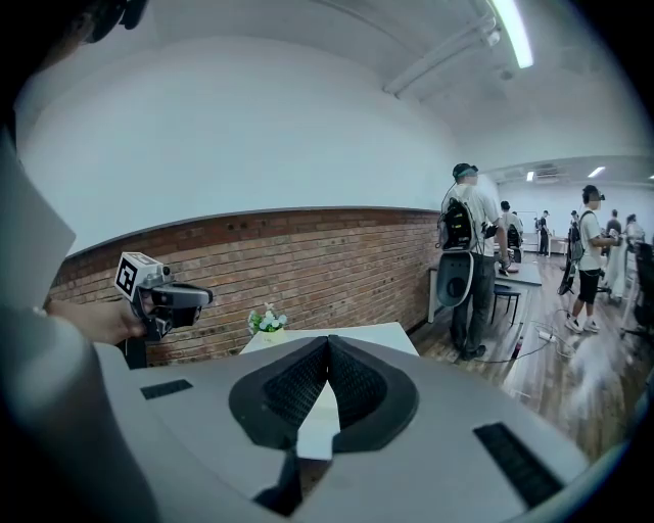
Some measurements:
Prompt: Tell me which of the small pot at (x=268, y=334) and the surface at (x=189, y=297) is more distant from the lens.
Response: The small pot at (x=268, y=334) lies farther out.

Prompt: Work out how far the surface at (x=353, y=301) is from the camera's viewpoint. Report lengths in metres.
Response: 1.228 m, roughly.

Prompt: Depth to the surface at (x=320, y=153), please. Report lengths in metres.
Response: It's roughly 0.860 m from the lens.

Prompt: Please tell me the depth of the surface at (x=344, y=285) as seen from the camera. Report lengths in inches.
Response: 46.5 in from the camera.

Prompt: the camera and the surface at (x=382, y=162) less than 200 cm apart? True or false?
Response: True

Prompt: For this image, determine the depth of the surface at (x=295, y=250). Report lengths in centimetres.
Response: It's roughly 99.4 cm from the lens.

